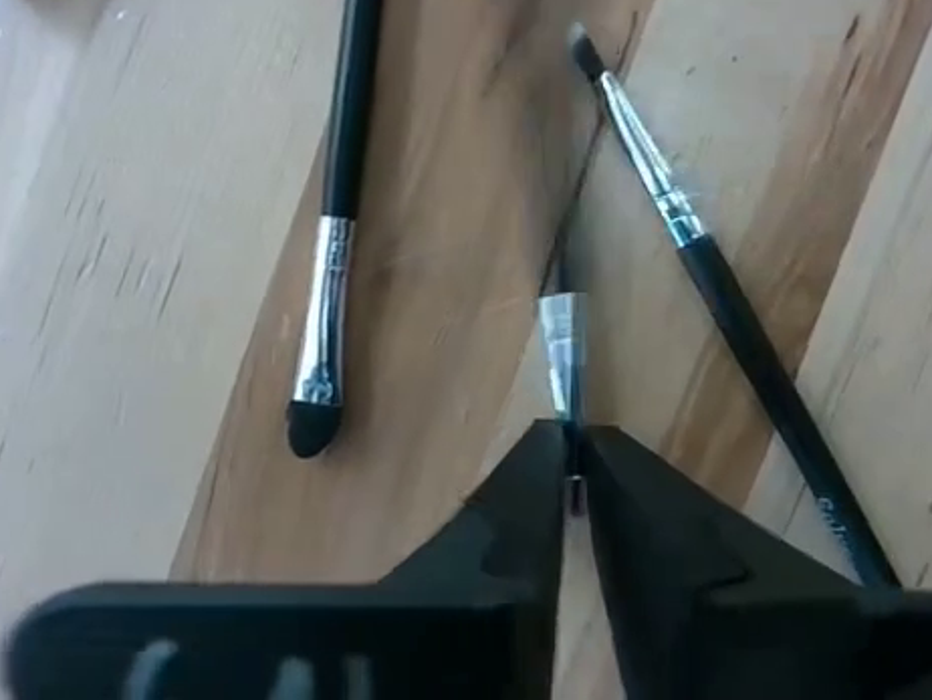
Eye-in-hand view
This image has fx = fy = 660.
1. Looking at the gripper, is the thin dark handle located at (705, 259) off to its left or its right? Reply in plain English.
Right for the thin dark handle located at (705, 259).
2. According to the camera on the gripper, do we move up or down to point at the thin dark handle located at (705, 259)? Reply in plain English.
Nudge it up.
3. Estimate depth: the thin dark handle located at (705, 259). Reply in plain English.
Close to 9.0 centimeters.
